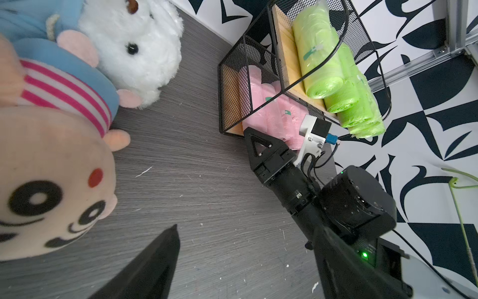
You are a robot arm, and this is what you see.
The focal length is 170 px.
Distance between end-effector fingertips and the green roll at column 316, row 35 (centimeters)?
Answer:
roughly 27.7 cm
how much do we translate the arm in the plane perpendicular to the gripper's axis to target the plush doll at column 60, row 101
(in centimeters)
Answer:
15.2 cm left and 5.5 cm up
In image terms, is the pink roll at column 256, row 120 left of the end effector? (Y/N)
Answer:
N
How far forward is the plush doll at column 60, row 101, measured from the fingertips along where the gripper points (centimeters)?
Answer:
roughly 7.6 cm
From the fingertips, how far forward (along the gripper axis) is the pink roll at column 256, row 120 (centimeters)?
Answer:
roughly 26.0 cm
